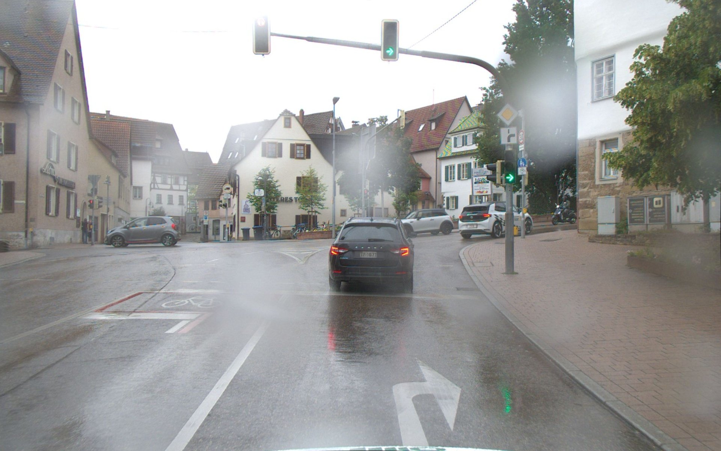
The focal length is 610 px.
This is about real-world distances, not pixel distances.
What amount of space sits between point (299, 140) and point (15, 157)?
81.1 feet

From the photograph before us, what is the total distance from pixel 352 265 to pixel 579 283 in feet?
16.8

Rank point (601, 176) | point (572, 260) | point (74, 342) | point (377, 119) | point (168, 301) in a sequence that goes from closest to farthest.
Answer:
point (74, 342) → point (168, 301) → point (572, 260) → point (601, 176) → point (377, 119)

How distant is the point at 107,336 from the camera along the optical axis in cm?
788

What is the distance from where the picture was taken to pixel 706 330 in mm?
7939

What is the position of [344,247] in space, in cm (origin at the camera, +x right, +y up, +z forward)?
(-43, -48, 1175)

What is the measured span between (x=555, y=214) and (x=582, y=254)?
80.9 ft

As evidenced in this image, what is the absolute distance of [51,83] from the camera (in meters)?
36.9

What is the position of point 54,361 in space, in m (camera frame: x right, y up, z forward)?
(-3.31, -1.41, 6.44)

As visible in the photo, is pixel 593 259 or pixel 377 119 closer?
pixel 593 259

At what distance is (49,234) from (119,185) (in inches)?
786

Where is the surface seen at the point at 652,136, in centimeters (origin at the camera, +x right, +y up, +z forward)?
(620, 176, 1317)

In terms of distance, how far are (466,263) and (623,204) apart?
352 inches

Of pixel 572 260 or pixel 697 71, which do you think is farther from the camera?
pixel 572 260

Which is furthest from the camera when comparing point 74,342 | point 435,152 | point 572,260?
point 435,152

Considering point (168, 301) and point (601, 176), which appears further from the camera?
point (601, 176)

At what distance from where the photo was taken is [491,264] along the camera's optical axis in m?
17.8

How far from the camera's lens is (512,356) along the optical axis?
7331 mm

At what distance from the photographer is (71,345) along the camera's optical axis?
7.19m

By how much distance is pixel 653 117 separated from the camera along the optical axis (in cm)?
1262

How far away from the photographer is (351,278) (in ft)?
38.2

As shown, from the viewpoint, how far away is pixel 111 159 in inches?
2256

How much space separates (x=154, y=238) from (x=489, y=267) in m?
19.6
